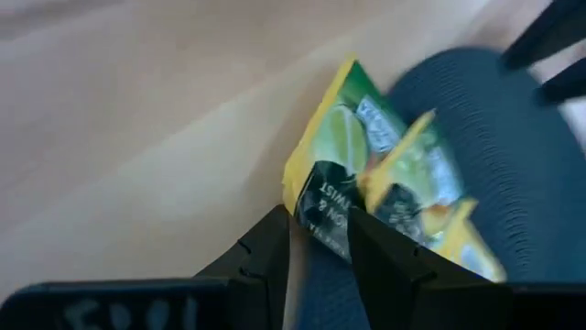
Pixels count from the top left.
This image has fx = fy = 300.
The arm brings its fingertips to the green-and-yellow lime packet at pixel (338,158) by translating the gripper 0.006 m to the right, 0.019 m up and 0.014 m forward.
